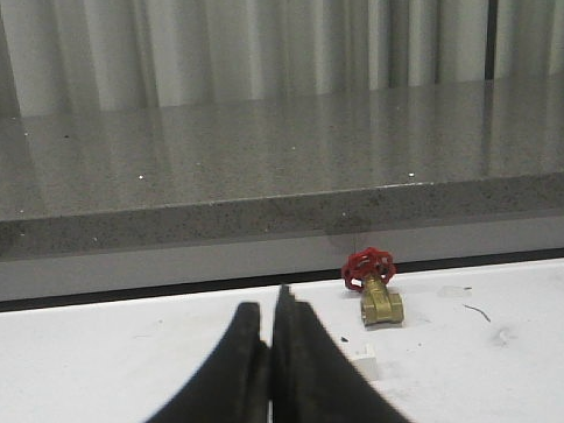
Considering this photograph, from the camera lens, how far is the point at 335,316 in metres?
0.519

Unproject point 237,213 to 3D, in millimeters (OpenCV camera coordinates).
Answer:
(-44, 2, 564)

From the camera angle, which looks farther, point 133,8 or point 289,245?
point 133,8

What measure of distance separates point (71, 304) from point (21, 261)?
0.216ft

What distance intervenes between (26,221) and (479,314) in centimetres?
43.0

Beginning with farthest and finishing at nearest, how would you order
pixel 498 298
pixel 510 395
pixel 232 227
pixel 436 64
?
pixel 436 64
pixel 232 227
pixel 498 298
pixel 510 395

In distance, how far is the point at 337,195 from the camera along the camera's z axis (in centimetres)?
56.3

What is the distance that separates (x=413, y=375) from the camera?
1.418ft

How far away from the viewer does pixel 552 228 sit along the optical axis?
595mm

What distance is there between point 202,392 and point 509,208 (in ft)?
1.796

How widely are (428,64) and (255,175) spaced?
58.4cm

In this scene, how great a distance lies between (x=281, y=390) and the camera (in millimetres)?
99

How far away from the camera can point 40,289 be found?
0.580m

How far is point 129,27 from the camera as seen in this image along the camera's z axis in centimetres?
109.9

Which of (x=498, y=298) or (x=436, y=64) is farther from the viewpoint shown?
(x=436, y=64)

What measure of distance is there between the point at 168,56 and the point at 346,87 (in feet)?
1.115

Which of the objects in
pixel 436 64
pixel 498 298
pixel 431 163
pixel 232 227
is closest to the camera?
pixel 498 298

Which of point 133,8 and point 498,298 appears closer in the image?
point 498,298

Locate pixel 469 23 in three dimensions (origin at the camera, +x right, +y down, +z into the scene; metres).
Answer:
(0.367, -0.368, 1.132)

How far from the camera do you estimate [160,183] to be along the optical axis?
63.0 cm

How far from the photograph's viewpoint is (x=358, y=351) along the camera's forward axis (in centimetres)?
46.7

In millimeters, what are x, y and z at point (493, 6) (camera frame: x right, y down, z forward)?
(418, -405, 1142)

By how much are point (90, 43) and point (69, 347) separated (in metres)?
0.745
